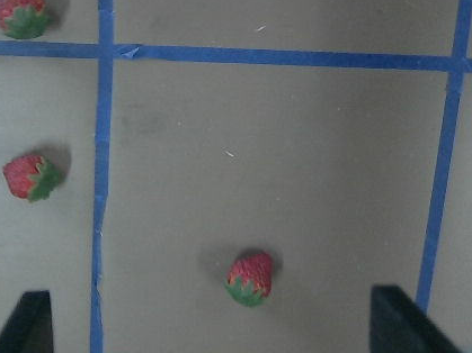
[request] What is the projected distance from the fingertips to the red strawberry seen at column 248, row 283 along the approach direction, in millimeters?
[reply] 185 mm more.
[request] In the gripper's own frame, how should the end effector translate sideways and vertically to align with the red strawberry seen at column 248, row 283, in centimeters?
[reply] It's 4.0 cm to the right and 7.8 cm down in the gripper's frame.
